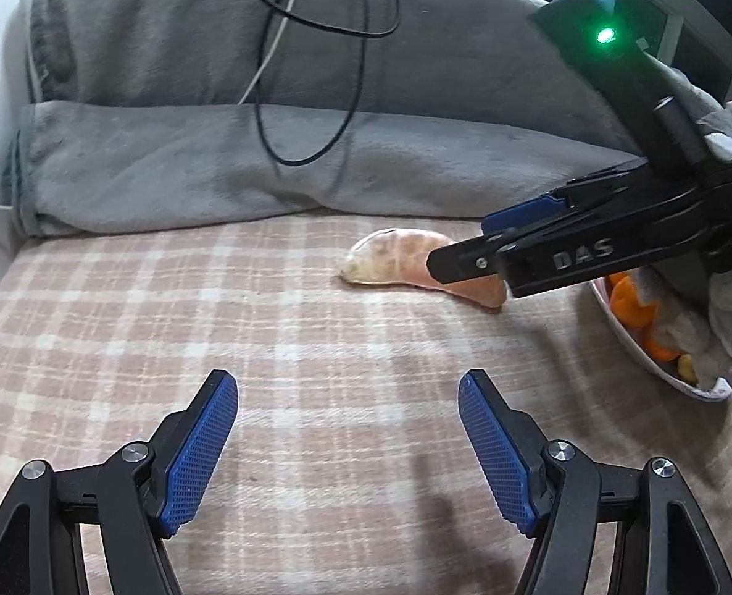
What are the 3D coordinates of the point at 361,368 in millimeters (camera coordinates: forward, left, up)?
(198, 2, -37)

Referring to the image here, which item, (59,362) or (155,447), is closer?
(155,447)

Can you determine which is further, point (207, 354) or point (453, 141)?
point (453, 141)

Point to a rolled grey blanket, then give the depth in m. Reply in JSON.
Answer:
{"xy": [232, 162], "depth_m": 0.245}

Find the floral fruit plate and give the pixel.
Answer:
[658,366]

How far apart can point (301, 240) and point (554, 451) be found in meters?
0.217

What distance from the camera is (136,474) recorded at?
0.066m

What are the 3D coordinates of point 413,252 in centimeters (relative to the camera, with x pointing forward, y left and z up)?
(24.0, -3.1, 2.9)

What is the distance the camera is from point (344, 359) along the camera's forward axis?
0.200 m

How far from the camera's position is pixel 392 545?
0.438 feet

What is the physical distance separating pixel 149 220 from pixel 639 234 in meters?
0.282

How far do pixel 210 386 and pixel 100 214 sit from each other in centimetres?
20.4

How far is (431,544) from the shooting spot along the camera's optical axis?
13.5cm

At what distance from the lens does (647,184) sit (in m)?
0.104

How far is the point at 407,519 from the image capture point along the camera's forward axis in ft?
0.470

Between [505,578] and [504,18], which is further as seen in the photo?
[504,18]

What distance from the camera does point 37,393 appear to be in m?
0.142

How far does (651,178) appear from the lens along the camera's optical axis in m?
0.104

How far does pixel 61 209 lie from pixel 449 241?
11.00 inches
